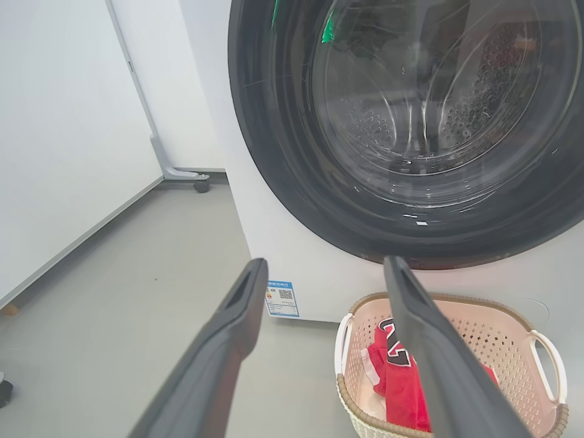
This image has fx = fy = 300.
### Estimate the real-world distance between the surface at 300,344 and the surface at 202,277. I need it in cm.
Just about 31.5 centimeters.

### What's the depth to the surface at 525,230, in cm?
The camera is 32.8 centimeters from the surface at 525,230.

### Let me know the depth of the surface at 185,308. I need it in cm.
Its depth is about 69.2 centimeters.

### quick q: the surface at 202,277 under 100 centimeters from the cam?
Yes

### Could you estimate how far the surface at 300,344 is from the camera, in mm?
About 580 millimeters.

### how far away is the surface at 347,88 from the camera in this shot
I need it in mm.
It's 381 millimeters away.

